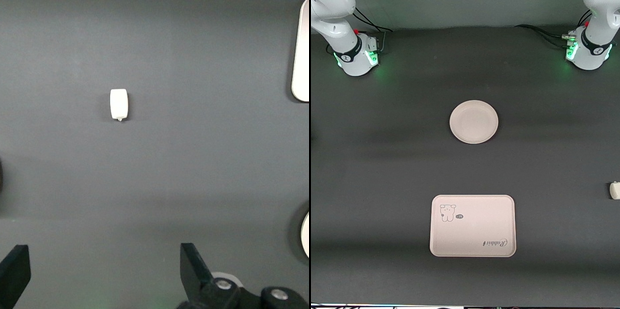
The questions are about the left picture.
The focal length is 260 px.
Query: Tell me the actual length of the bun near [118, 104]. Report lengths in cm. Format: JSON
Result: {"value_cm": 6.9}
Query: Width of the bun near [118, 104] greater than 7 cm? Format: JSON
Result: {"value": false}
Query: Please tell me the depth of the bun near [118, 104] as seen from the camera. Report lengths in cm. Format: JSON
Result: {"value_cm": 55.6}
